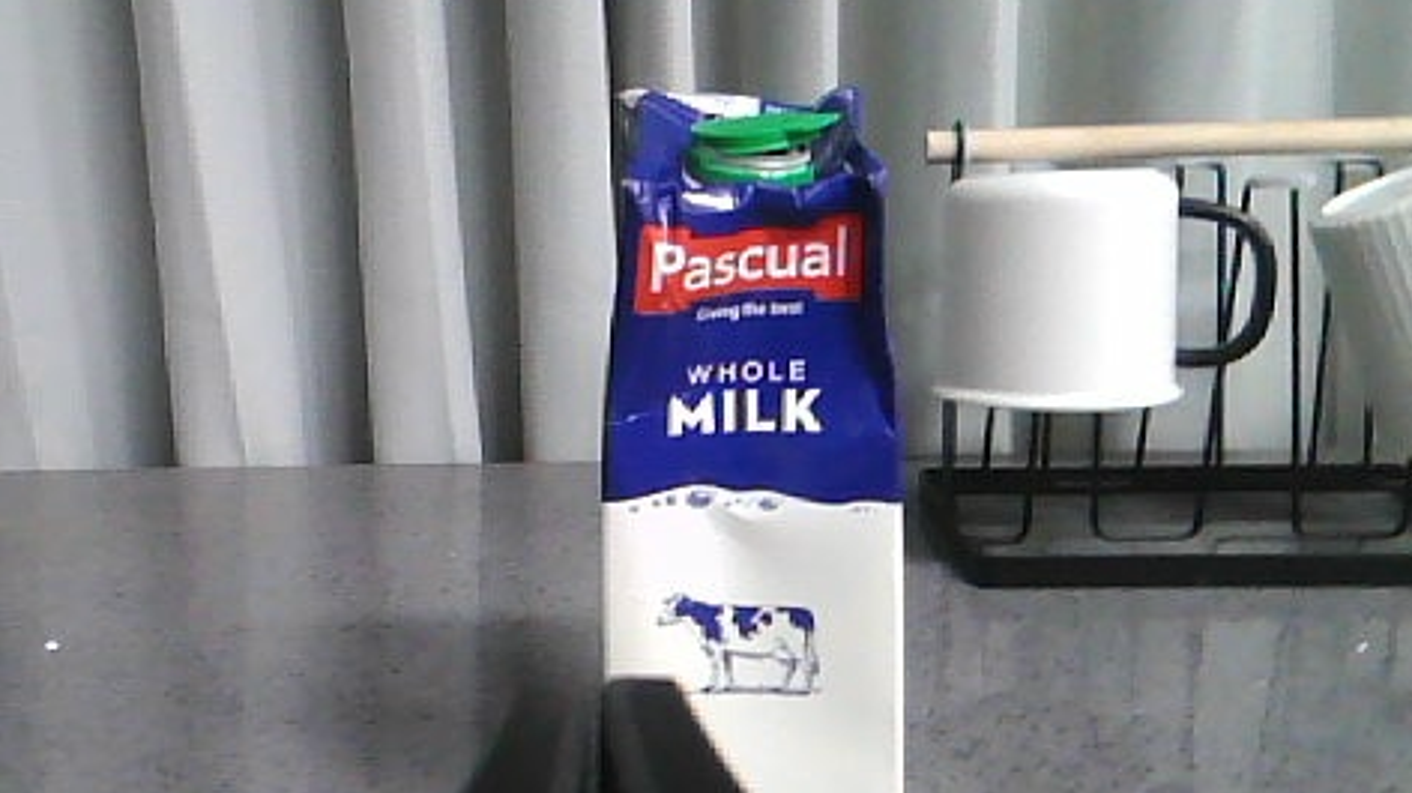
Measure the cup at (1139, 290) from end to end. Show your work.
Physical size ≈ 12.4 cm
Edges: (943, 290), (1275, 290)
Size in pixels = 1275 − 943 = 332 px
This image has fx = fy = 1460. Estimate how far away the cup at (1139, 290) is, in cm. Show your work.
Depth = focal length × physical size ÷ size in pixels = 1460 × 12.4 ÷ 332 = 54.5 cm
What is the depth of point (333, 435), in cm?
82.4
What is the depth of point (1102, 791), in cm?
42.4
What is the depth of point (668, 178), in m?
0.333
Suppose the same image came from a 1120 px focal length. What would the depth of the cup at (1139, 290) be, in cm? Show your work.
Depth = focal length × physical size ÷ size in pixels = 1120 × 12.4 ÷ 332 = 41.8 cm
